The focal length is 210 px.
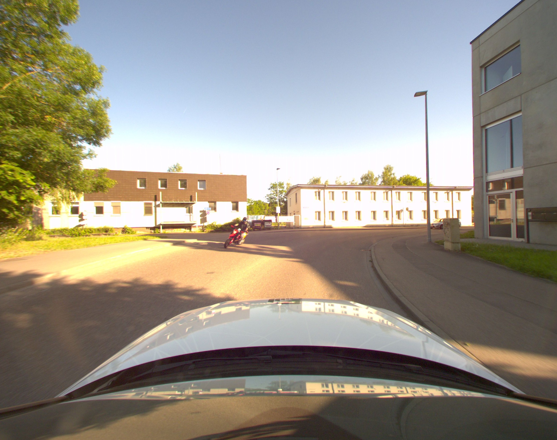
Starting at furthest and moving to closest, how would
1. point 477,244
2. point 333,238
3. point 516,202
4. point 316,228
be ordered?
point 316,228 > point 333,238 > point 516,202 > point 477,244

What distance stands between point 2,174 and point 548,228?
863 inches

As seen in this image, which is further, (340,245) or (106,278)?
(340,245)

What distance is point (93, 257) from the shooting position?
7.65 m

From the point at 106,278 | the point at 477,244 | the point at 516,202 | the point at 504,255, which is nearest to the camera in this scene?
the point at 106,278

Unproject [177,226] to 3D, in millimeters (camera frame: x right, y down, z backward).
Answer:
(-13363, 972, -26632)

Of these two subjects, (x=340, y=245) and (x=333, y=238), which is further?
(x=333, y=238)

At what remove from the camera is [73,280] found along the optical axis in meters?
5.17

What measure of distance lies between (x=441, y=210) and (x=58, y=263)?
4418 cm

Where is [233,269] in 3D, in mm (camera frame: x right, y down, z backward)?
(-1475, 1521, -6328)

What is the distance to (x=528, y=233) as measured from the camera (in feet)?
32.0

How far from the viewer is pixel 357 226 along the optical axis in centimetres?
3255

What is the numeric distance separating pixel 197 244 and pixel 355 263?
30.1ft

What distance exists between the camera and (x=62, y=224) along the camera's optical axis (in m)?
23.4

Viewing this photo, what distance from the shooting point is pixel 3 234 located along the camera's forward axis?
10294 mm

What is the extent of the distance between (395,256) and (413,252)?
1.32m

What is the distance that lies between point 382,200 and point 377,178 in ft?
131

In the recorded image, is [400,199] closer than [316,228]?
No

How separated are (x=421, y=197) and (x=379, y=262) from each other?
33974mm

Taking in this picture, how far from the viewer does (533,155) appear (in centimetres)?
956

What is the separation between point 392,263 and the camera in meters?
6.93

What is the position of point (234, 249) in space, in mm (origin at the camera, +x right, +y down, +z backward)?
(-2399, 1539, -10522)

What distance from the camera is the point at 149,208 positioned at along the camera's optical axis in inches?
1017
